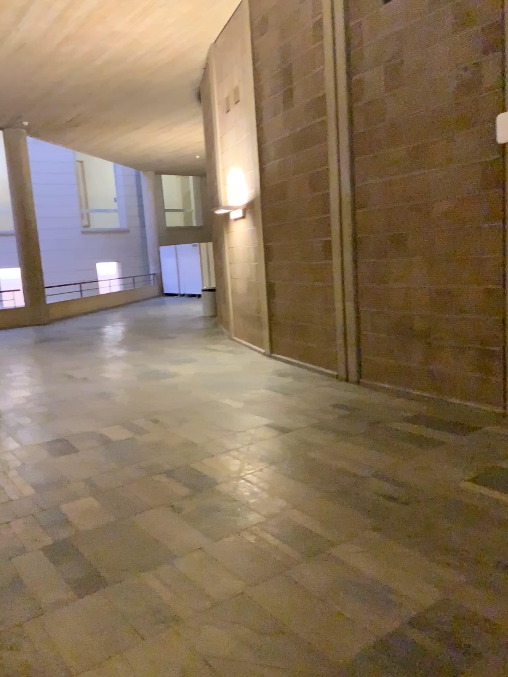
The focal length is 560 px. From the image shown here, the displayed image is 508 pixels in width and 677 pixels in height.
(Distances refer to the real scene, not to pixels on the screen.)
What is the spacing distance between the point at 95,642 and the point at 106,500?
132cm

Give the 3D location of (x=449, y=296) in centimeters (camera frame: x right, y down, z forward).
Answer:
(171, -30, 488)

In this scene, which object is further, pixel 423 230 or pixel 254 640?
pixel 423 230

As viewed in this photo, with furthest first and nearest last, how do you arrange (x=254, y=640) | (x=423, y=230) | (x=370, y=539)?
(x=423, y=230), (x=370, y=539), (x=254, y=640)

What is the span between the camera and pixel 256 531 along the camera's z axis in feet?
9.78

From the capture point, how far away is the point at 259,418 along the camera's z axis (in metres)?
4.98

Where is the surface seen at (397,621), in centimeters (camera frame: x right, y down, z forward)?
(57, 114, 221)

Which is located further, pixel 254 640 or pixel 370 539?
pixel 370 539

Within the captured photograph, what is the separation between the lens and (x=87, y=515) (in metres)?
3.28

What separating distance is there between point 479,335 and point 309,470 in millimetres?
1995

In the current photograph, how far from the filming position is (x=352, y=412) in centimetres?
496

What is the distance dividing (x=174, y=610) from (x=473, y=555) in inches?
54.8

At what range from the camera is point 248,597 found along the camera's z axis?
2.42 meters

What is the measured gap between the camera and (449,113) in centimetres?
464

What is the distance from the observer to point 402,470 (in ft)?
11.9

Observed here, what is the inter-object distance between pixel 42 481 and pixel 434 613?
2.68 m

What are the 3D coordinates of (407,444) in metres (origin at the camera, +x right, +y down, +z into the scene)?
(1.13, 0.82, 4.09)

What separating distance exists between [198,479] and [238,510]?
57 centimetres

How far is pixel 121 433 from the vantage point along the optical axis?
4.77 metres

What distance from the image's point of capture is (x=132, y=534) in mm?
3025

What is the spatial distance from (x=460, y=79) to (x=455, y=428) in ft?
9.15

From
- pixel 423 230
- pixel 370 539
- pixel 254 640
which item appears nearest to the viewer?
pixel 254 640
